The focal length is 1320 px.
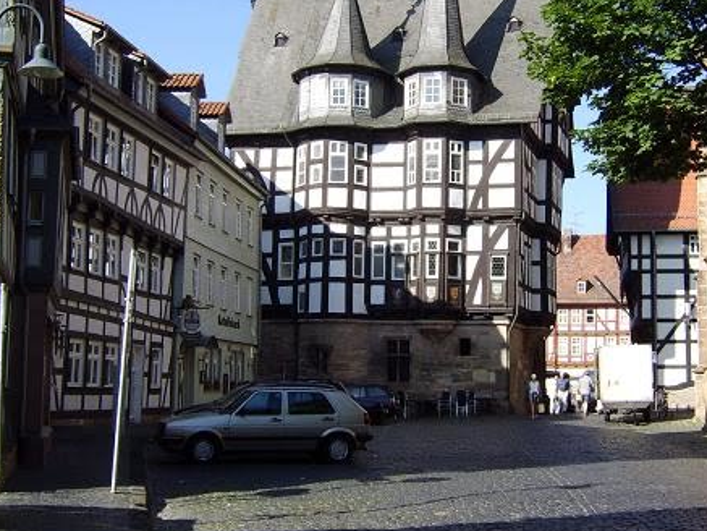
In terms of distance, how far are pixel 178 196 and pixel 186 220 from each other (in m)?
1.06

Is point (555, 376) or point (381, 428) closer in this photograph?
point (381, 428)

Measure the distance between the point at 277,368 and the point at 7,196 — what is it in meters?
36.1

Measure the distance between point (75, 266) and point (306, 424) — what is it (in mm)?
11647

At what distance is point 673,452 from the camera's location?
26.4 metres

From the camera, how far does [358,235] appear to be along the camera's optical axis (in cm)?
5296

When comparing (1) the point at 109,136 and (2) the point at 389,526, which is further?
(1) the point at 109,136

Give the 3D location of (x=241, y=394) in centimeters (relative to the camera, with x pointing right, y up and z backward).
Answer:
(-197, -227, -2360)

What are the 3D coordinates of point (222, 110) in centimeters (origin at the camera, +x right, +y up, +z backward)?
(-479, 566, -4840)

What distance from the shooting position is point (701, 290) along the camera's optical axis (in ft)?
126

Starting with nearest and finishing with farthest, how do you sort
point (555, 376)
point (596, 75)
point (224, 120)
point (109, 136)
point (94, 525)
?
point (94, 525), point (596, 75), point (109, 136), point (224, 120), point (555, 376)

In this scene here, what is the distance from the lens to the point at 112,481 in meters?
17.5

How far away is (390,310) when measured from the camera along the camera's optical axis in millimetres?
52234

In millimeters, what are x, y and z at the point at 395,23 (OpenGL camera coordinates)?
(1837, 10595, -57539)

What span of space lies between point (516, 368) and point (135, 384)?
1968cm

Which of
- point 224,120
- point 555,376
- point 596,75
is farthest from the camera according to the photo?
point 555,376

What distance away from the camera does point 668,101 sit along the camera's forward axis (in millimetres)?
18068

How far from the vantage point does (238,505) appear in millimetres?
16371

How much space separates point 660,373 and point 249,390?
3759 cm

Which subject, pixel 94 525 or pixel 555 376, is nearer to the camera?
pixel 94 525

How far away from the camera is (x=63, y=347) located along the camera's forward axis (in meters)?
31.7

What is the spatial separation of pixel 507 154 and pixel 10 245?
113ft

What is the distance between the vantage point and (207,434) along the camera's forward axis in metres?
22.8
